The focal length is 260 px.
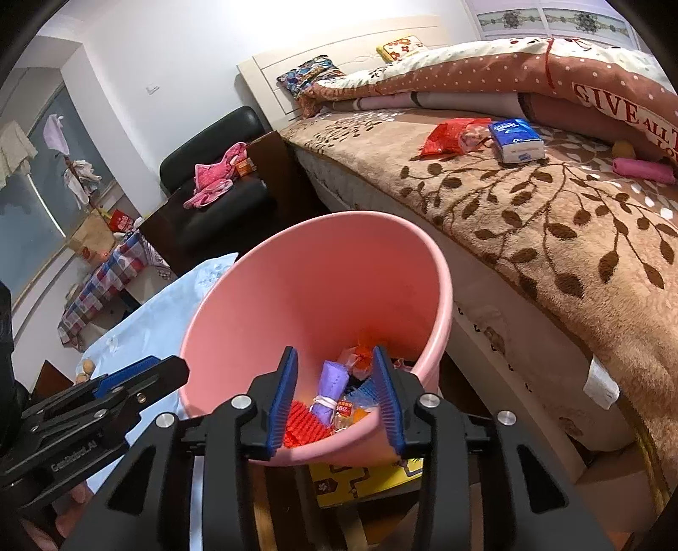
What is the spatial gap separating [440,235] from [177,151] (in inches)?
74.53

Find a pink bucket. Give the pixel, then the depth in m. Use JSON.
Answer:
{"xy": [318, 288], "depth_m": 0.292}

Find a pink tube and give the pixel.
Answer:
[644, 170]

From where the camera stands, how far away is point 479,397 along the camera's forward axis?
421 millimetres

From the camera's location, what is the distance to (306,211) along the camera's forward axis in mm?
1329

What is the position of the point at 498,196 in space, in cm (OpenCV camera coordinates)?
(15.3, -8.7, 20.4)

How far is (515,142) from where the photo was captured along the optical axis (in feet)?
0.647

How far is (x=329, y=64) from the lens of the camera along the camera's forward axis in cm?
125.3

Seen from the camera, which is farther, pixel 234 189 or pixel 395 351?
pixel 234 189

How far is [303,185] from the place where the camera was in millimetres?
1249

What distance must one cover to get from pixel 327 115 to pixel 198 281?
3.648 ft

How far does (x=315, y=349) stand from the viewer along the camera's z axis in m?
0.331

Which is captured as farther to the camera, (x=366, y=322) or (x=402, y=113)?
(x=402, y=113)

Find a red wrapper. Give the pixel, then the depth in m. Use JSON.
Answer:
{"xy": [449, 136], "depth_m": 0.265}

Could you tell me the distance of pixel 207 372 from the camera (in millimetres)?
201

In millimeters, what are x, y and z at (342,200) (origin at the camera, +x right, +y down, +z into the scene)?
(15, -277, 794)

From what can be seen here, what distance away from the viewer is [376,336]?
32.9cm

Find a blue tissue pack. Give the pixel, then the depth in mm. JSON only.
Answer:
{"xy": [517, 140], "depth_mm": 196}

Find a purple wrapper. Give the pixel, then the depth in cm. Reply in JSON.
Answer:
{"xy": [333, 382], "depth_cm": 30.8}

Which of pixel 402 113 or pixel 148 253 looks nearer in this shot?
pixel 402 113

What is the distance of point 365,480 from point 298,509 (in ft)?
0.343

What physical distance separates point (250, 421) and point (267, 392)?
0.014 meters

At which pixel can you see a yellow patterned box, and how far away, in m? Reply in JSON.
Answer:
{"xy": [360, 479], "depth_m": 0.268}
